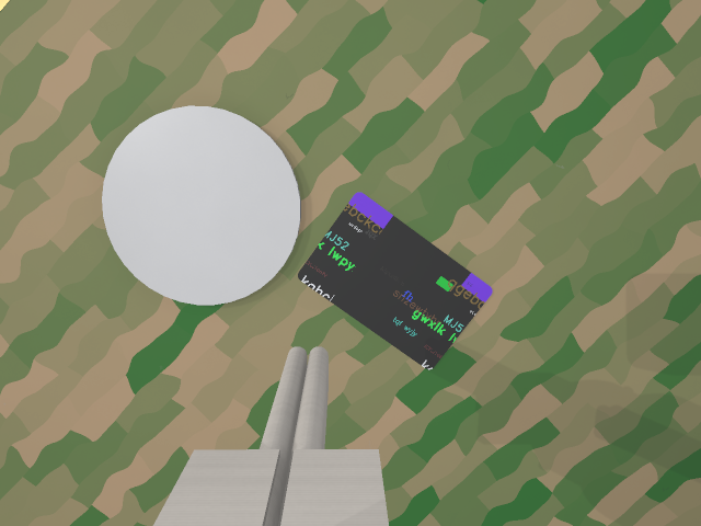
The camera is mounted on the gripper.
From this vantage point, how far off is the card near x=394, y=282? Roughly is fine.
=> 25 centimeters
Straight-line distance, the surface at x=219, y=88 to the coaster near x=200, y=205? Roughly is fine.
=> 6 centimeters
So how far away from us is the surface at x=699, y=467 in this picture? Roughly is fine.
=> 26 centimeters
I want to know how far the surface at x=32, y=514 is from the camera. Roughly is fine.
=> 27 centimeters
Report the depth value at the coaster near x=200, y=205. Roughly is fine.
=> 24 centimeters
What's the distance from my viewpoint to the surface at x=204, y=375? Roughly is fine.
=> 25 centimeters
